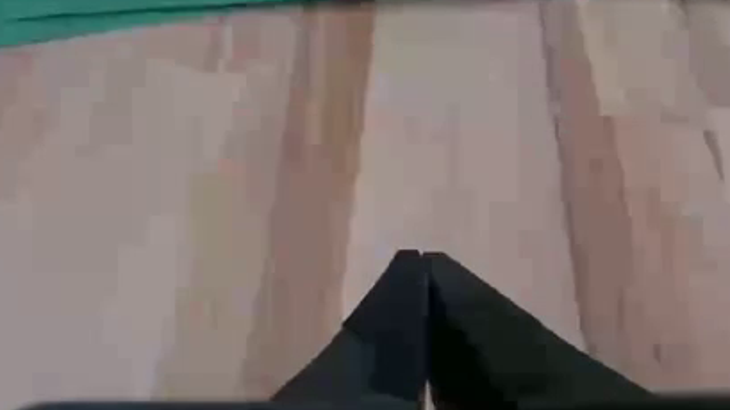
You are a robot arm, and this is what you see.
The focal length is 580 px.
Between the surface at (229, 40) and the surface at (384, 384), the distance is 185 millimeters.
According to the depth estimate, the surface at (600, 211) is 188 millimeters from the camera.
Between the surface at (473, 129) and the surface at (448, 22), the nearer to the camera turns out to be the surface at (473, 129).
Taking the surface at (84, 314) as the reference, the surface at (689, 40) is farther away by 91 millimeters.
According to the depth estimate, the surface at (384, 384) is 61 millimeters from the camera.
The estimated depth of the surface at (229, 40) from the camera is 218 millimeters.
